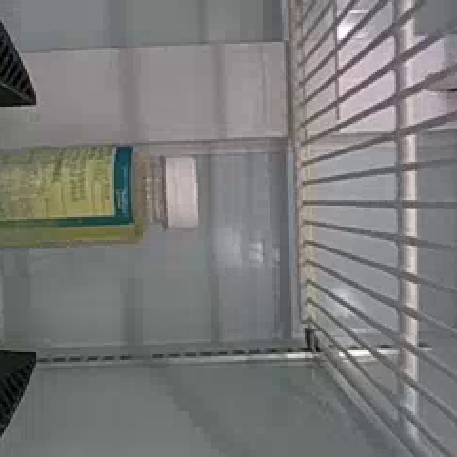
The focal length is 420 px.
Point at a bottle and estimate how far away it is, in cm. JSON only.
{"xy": [37, 197], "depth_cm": 20.8}
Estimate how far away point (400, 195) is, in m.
0.200
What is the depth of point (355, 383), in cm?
25.9
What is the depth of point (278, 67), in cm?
36.7
